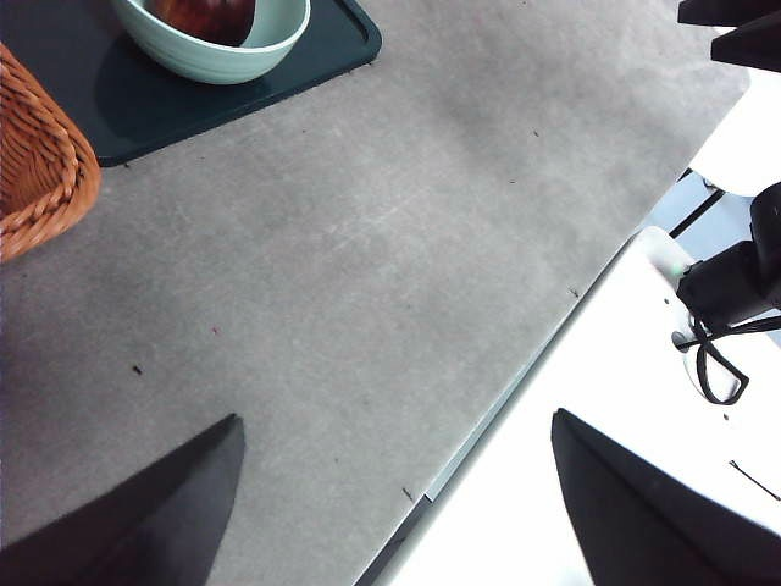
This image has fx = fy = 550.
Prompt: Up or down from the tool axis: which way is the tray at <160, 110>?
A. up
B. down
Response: A.

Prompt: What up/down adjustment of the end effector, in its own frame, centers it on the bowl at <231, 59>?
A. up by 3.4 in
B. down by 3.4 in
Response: A.

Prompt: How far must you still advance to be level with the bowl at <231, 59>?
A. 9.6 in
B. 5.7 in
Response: A.

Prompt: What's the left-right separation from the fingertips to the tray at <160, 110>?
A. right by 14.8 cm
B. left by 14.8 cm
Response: B.

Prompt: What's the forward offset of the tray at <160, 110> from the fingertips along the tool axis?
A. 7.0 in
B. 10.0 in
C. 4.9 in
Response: B.

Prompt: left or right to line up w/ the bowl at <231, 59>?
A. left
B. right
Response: A.

